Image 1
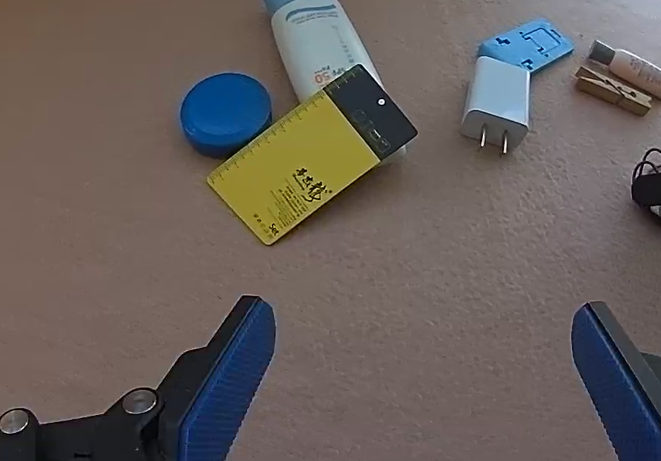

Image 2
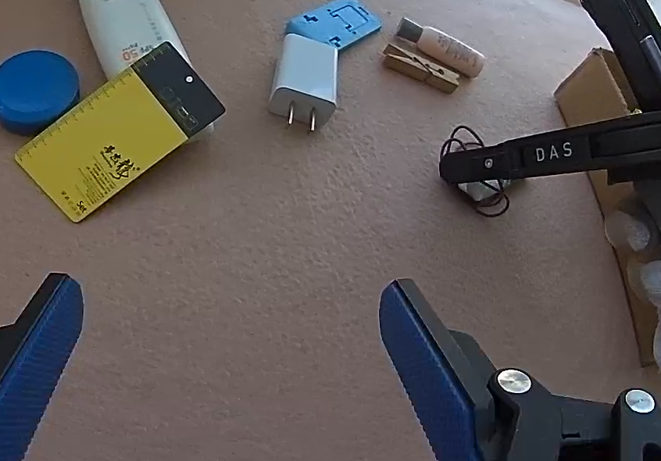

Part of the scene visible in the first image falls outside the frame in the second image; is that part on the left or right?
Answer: left
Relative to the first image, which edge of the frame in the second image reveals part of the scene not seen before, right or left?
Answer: right
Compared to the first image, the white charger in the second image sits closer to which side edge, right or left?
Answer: left
